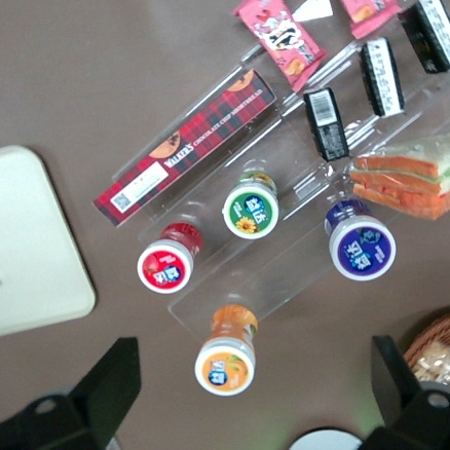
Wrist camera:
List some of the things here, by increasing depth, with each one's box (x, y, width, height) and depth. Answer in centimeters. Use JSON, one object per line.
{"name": "small black package", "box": [360, 37, 45, 80], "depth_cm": 38.5}
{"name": "small black package", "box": [304, 87, 45, 74], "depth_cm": 39.4}
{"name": "red plaid box", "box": [93, 70, 183, 156], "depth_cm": 41.9}

